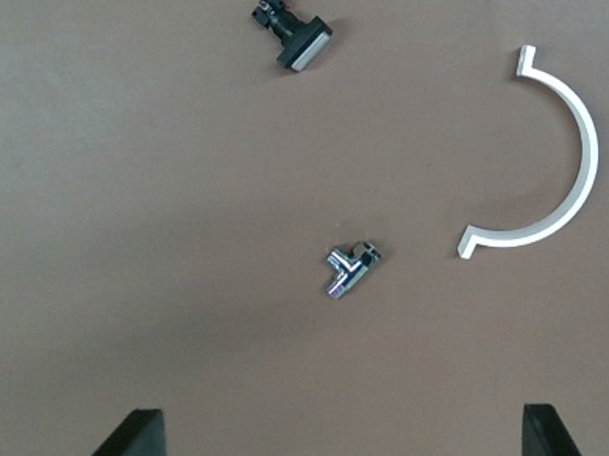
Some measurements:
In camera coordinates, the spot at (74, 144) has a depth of 571 mm.
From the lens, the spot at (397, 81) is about 519 mm away.
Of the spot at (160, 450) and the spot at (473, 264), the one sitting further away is the spot at (473, 264).
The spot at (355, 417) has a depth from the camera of 601 mm.
